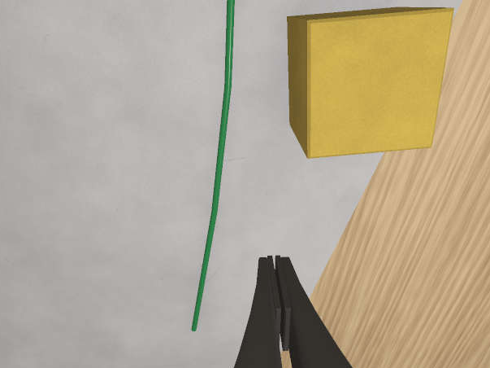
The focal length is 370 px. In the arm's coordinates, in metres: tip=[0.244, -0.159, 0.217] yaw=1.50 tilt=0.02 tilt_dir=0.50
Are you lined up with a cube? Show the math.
Cube: pixel (366, 79)
Where the gripper would land: (250, 137)
Error right in the picture ≈ 0.044 m
Error up in the picture ≈ 0.042 m
Picture right, in the arm's axes = (cos(yaw), sin(yaw)) = (cos(1.50), sin(1.50)) = (0.071, 0.997)
Picture up, in the arm's axes = (-sin(yaw), cos(yaw)) = (-0.997, 0.071)
Move = error right × picture right + error up × picture up = 0.044 × (0.071, 0.997) + 0.042 × (-0.997, 0.071) = (-0.039, 0.047) m
Target = tip + move = (0.244, -0.159) + (-0.039, 0.047) = (0.205, -0.112) m
Distance to move = √((-0.039)² + 0.047²) = 0.061 m
Lined up (within 0.02 m)? 0.061 ≥ 0.02, so no
